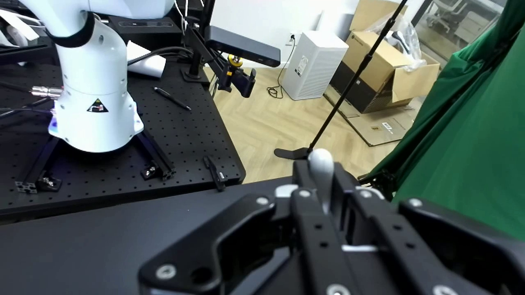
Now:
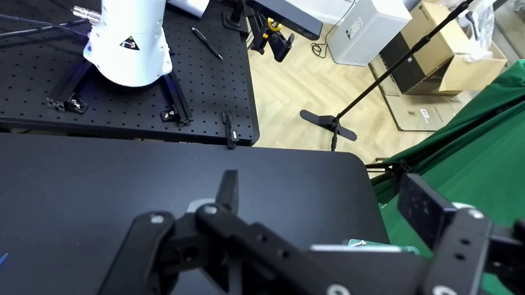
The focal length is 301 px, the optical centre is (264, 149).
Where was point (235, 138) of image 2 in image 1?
[223, 178]
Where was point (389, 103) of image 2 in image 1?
[352, 124]
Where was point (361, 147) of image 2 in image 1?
hidden
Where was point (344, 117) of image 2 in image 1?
[316, 146]
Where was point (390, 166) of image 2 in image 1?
[374, 179]
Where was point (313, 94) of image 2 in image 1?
[281, 132]
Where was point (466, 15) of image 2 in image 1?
[393, 35]
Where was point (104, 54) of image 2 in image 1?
[72, 125]
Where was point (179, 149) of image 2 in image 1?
[168, 203]
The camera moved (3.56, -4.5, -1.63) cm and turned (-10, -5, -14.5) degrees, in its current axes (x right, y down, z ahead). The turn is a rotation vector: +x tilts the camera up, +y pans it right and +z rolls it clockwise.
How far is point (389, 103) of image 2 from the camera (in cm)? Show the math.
In image 1: (352, 124)
Lens distortion: small
With the camera's turn undone = (352, 124) rotated by (10, 5, 14.5) degrees = (394, 97)
Disparity in y = 97 − 103 = -6 px, too small to triangulate
Depth by eye ≈ 234.1 cm
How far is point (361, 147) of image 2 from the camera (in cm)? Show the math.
In image 1: hidden, so can't triangulate
Depth by eye ≈ 203.5 cm
